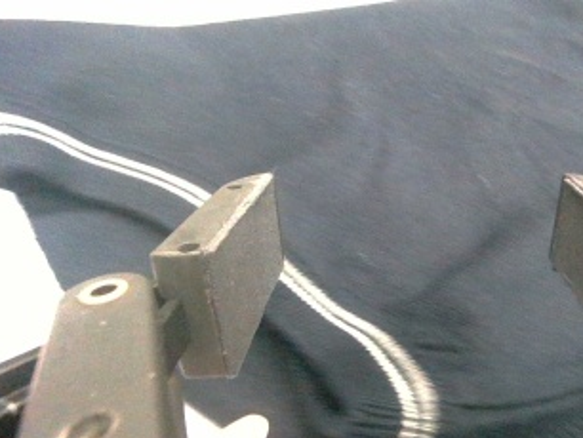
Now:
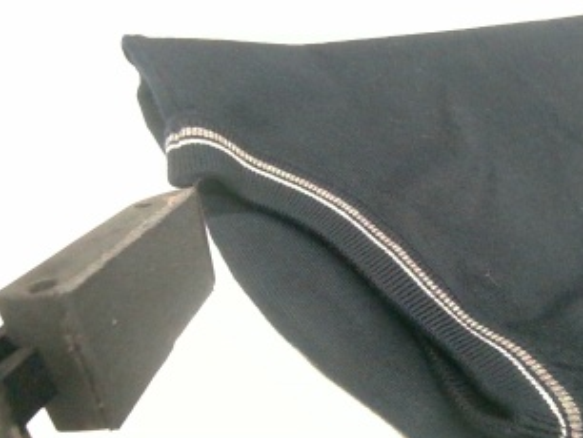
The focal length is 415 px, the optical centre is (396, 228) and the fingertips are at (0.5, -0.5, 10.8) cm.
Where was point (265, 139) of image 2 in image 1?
[107, 126]
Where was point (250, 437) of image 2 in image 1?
out of view
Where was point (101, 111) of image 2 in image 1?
out of view
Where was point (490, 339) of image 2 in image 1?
[352, 326]
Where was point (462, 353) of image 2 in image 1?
[314, 345]
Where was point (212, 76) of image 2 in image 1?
[37, 57]
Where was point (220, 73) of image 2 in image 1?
[48, 55]
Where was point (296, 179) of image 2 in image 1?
[143, 168]
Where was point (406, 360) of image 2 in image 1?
[258, 360]
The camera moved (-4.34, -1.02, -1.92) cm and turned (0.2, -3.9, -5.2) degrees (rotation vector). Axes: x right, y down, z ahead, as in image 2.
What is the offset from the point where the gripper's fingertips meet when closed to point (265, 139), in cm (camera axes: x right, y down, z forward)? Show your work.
In image 1: (107, 126)
Lens distortion: small
Without the rotation = (107, 126) rotated by (-0.2, 3.9, 5.2) degrees = (157, 108)
Shift in x = 157 - 265 = -108 px
Pixels from centre = 157 - 396 = -239 px
Depth = (focal length * move right - pixels from centre * move ahead) / shift = (415 * (-4.34) - (-239) * (-1.92)) / (-108) = (-1801.1 - 458.88) / (-108) = -2259.98 / (-108) = 20.9 cm
Right of the camera = (x - centre x) * depth / focal length = (265 - 396) * 20.9 / 415 = -6.6 cm
Down from the camera = (y - centre y) * depth / focal length = (139 - 228) * 20.9 / 415 = -4.5 cm
From the fingertips = (right, down, depth) - fingertips = (-6.6, -4.5, 20.9) - (0.5, -0.5, 10.8) = (-7.1, -4.0, 10.1) cm
Would the fingertips close on that exact spot? no
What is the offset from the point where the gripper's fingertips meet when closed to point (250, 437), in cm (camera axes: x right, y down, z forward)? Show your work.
In image 1: out of view, so can't triangulate
Depth: about 13.5 cm
Right of the camera = (x - centre x) * depth / focal length = (250 - 396) * 13.5 / 415 = -4.7 cm
Down from the camera = (y - centre y) * depth / focal length = (437 - 228) * 13.5 / 415 = 6.8 cm
From the fingertips = (right, down, depth) - fingertips = (-4.7, 6.8, 13.5) - (0.5, -0.5, 10.8) = (-5.2, 7.3, 2.7) cm
Would the fingertips close on that exact spot? no
